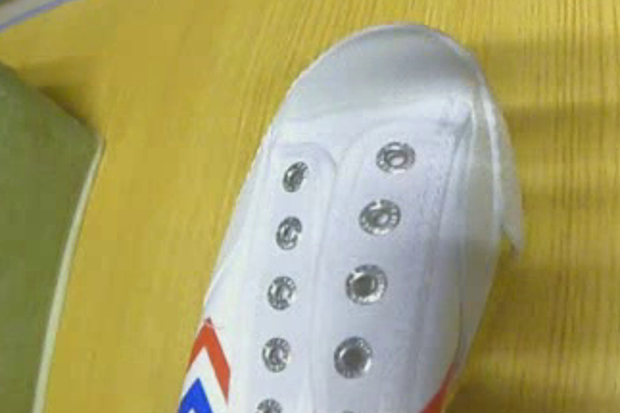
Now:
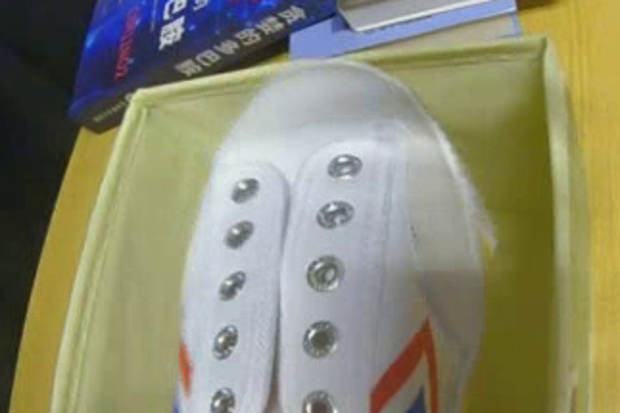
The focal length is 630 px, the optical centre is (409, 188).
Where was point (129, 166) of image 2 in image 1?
out of view
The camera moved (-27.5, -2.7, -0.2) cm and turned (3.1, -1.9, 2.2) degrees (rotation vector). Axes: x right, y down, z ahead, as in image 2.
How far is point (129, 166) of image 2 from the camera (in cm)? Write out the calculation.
Same point in image 1: out of view, so can't triangulate
Estimated depth ~ 25.3 cm
